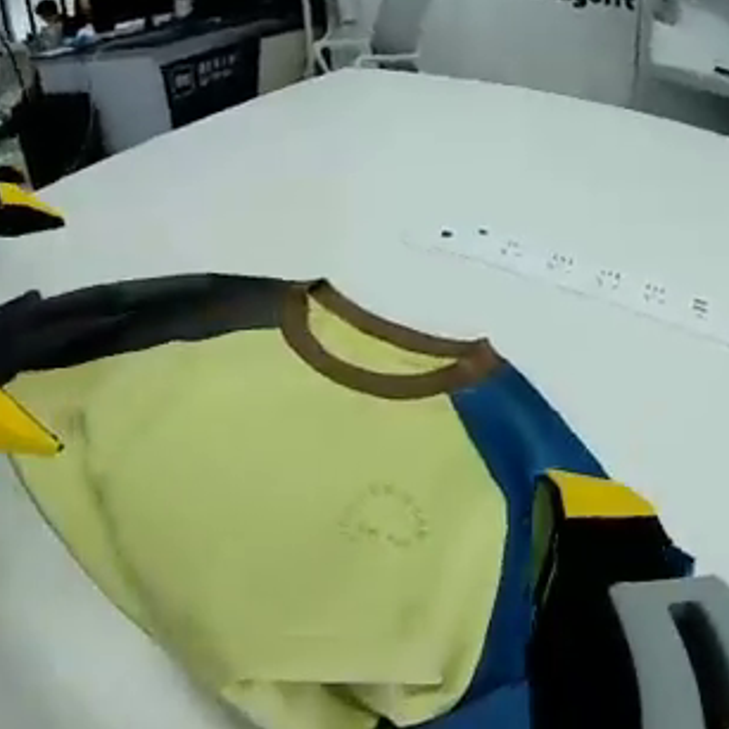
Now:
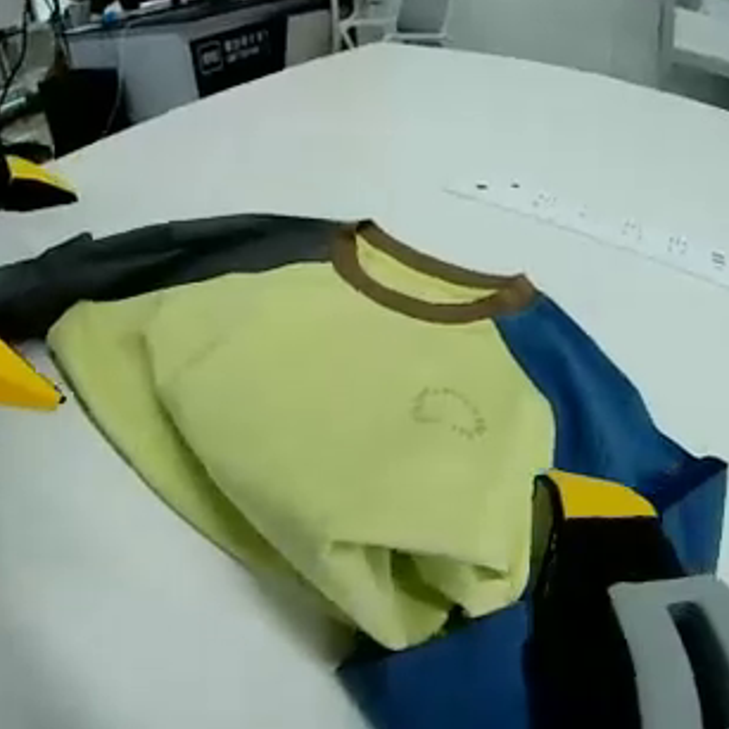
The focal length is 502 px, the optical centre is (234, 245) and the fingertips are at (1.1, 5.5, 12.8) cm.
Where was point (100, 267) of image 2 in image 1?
[47, 329]
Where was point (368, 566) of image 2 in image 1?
[280, 694]
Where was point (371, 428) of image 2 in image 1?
[306, 534]
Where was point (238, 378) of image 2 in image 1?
[175, 466]
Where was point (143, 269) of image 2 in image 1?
[88, 334]
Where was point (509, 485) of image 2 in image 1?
[448, 597]
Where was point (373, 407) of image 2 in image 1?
[310, 508]
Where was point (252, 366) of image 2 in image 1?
[190, 452]
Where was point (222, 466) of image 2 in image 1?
[153, 570]
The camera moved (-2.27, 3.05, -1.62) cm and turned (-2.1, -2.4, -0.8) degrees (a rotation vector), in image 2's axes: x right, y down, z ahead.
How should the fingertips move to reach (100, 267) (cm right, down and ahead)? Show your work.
Match in image 1: (47, 329)
Lens distortion: too large to triangulate
Estimated depth ≈ 36.3 cm
Right of the camera ≈ -9.9 cm
Down from the camera ≈ 1.6 cm
Offset = (right, down, depth) - fingertips = (-9.9, 1.6, 36.3) - (1.1, 5.5, 12.8) = (-11.0, -3.9, 23.5) cm
Between the fingers? no
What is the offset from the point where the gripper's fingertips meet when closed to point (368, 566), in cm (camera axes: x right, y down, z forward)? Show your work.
Match in image 1: (280, 694)
Lens distortion: too large to triangulate
Estimated depth ≈ 11.9 cm
Right of the camera ≈ 3.8 cm
Down from the camera ≈ 9.2 cm
Offset = (right, down, depth) - fingertips = (3.8, 9.2, 11.9) - (1.1, 5.5, 12.8) = (2.7, 3.7, -0.9) cm
Between the fingers? no
